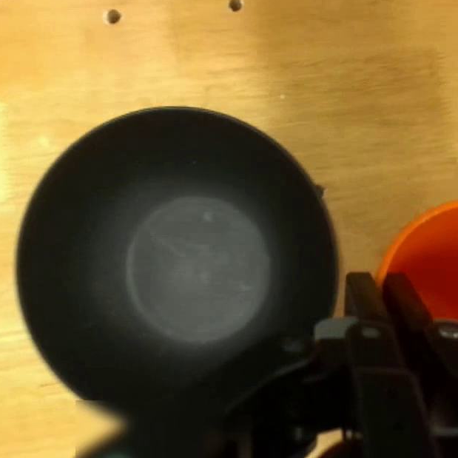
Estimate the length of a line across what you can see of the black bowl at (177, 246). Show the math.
Actual size ≈ 16.8 cm
Edge pixels: (24, 314), (309, 179)
Apparent size = √((309 − 24)² + (314 − 179)²) = 315 px
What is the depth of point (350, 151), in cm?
34.8
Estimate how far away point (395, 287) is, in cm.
15.9
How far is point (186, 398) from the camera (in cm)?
10.3
